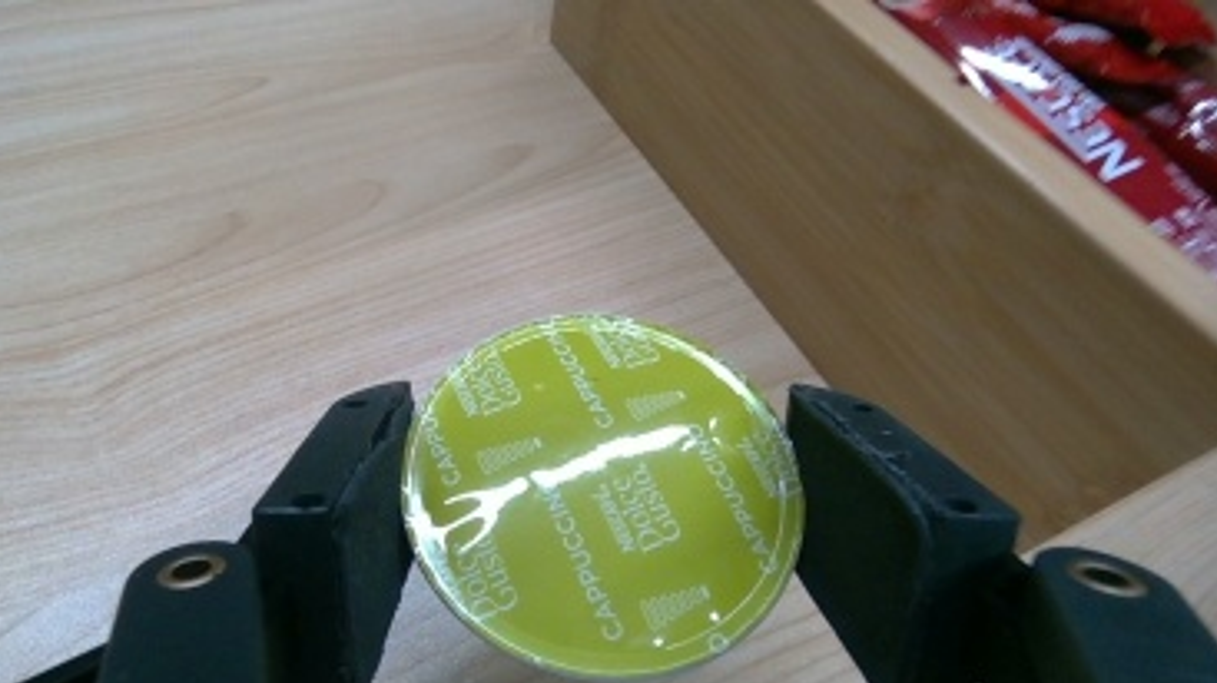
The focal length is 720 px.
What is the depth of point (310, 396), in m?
0.176
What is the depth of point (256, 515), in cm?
6.8
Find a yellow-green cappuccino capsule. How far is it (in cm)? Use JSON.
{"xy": [601, 485], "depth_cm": 8.1}
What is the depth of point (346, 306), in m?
0.192
